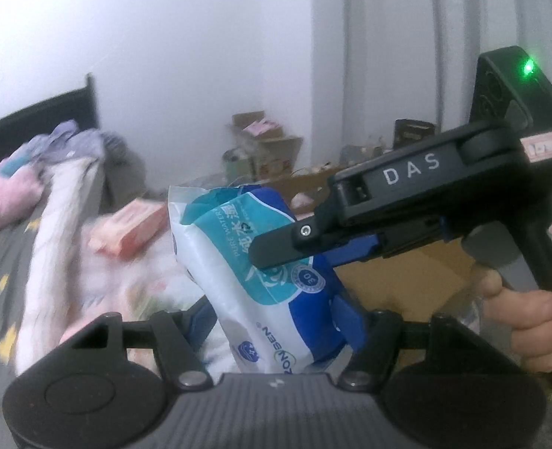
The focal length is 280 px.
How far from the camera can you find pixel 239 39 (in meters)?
1.73

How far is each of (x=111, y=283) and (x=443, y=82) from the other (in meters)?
1.56

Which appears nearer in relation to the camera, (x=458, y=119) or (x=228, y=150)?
(x=458, y=119)

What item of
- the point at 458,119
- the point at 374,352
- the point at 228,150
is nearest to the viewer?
the point at 374,352

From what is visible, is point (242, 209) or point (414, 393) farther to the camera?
point (242, 209)

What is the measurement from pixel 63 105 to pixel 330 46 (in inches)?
70.61

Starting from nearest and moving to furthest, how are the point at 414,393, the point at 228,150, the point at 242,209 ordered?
the point at 414,393
the point at 242,209
the point at 228,150

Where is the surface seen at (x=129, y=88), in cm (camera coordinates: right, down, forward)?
(-100.3, -93.0, 154.2)

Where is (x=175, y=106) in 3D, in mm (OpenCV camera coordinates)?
(-714, -842, 1762)

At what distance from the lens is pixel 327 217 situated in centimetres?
10.3

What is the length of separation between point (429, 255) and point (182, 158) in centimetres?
187.5

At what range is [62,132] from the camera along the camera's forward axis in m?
1.30

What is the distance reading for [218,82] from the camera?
182.2 centimetres

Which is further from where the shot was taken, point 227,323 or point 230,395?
point 227,323

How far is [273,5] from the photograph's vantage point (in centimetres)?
154.7

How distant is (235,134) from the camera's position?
2017mm

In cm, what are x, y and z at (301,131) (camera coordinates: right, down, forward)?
(17.0, -62.3, 179.5)

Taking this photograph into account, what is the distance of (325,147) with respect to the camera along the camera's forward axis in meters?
1.82

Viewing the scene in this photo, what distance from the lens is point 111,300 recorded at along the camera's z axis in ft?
1.30

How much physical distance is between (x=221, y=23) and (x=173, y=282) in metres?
1.96

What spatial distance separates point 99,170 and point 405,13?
72.27 inches

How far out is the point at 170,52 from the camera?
5.113ft

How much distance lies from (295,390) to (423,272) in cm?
44.6
